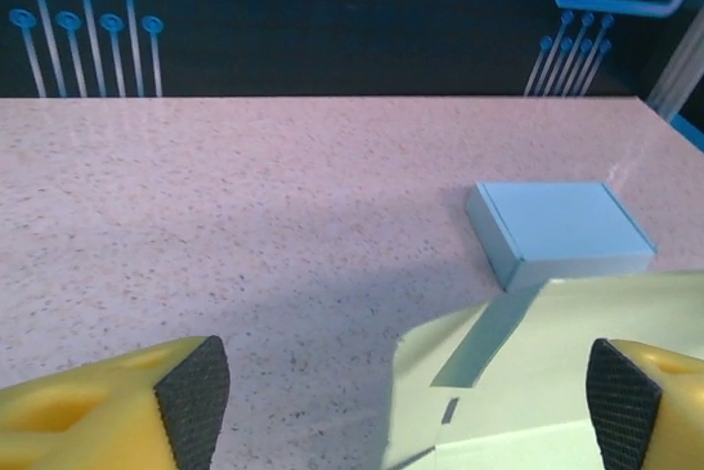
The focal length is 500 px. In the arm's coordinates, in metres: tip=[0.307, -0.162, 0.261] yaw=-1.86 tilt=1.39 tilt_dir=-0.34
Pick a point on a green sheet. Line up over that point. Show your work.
Green sheet: at (568, 388)
Going straight down, the gripper lands: below the image
Error right in the image ≈ 0.113 m
Error up in the image ≈ 0.082 m
Image right, in the arm's axes = (cos(yaw), sin(yaw)) = (cos(-1.86), sin(-1.86)) = (-0.285, -0.958)
Image up, in the arm's axes = (-sin(yaw), cos(yaw)) = (0.958, -0.285)
Move = error right × image right + error up × image up = 0.113 × (-0.285, -0.958) + 0.082 × (0.958, -0.285) = (0.046, -0.132) m
New position = tip + move = (0.307, -0.162) + (0.046, -0.132) = (0.353, -0.294) m
Distance to move = √(0.046² + (-0.132)²) = 0.140 m
Already lined up (within 0.02 m)? 0.140 ≥ 0.02, so no
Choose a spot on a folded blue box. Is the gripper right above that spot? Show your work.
Folded blue box: at (561, 233)
Going straight down, the gripper lands: below the image
Error right in the image ≈ 0.193 m
Error up in the image ≈ 0.284 m
Image right, in the arm's axes = (cos(yaw), sin(yaw)) = (cos(-1.86), sin(-1.86)) = (-0.285, -0.958)
Image up, in the arm's axes = (-sin(yaw), cos(yaw)) = (0.958, -0.285)
Move = error right × image right + error up × image up = 0.193 × (-0.285, -0.958) + 0.284 × (0.958, -0.285) = (0.217, -0.266) m
New position = tip + move = (0.307, -0.162) + (0.217, -0.266) = (0.524, -0.428) m
Distance to move = √(0.217² + (-0.266)²) = 0.343 m
Lined up (within 0.02 m)? 0.343 ≥ 0.02, so no
